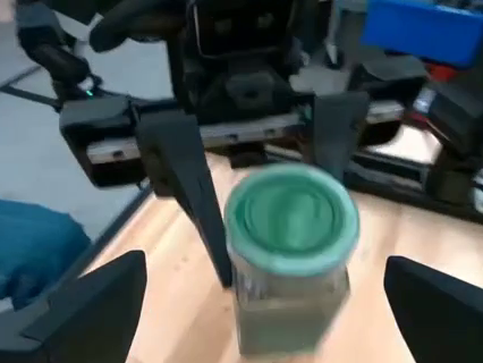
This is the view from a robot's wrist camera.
What planar nudge makes the fingers point straight at the green-lidded jar at x=290, y=213? Answer: The move is 0.8 cm right and 1.3 cm up.
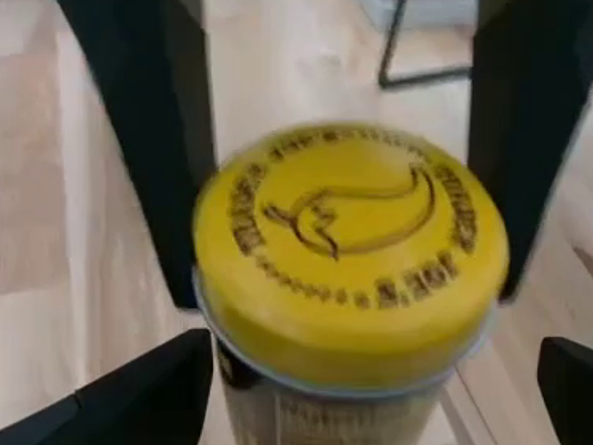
What planar nudge makes the fingers point straight at the lid at x=350, y=239? Answer: The move is 0.8 cm left and 3.4 cm up.
